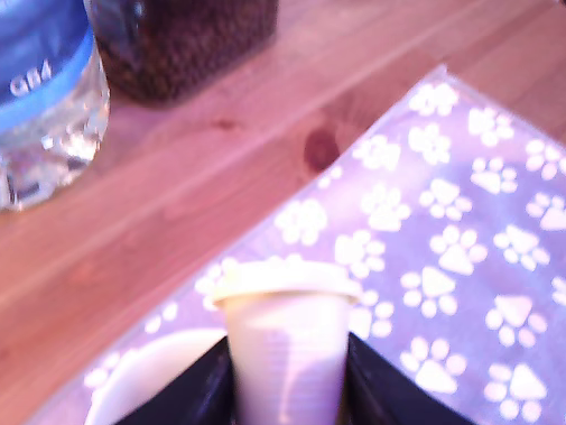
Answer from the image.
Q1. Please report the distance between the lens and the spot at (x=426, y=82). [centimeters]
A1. Maybe 35.0 centimeters.

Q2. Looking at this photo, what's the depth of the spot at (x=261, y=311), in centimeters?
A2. Depth: 10.3 centimeters.

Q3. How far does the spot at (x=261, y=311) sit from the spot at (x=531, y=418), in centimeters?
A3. It's about 19.2 centimeters.

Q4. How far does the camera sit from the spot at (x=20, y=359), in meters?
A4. Somewhere near 0.231 meters.

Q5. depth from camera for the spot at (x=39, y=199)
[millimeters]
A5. Roughly 279 millimeters from the viewpoint.

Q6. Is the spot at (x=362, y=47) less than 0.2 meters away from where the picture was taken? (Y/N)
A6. N

